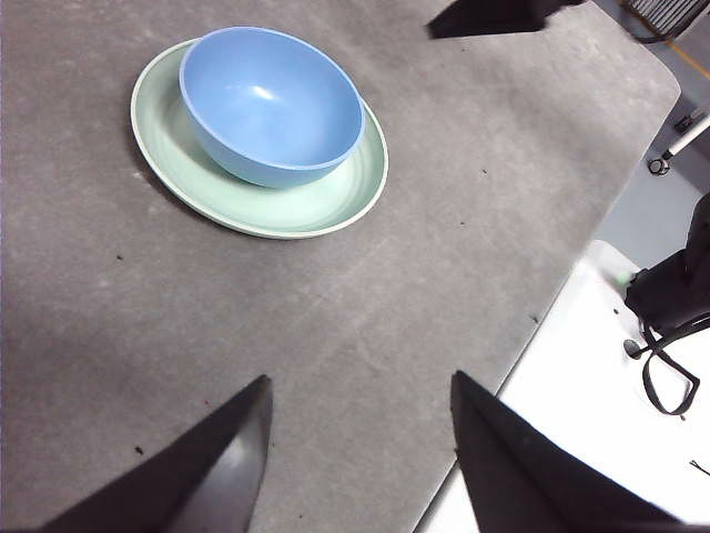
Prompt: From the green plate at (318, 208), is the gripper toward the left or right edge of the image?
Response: Right.

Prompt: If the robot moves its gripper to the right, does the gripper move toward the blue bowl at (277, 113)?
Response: No.

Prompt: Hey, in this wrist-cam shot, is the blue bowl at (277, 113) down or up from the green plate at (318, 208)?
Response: Up.

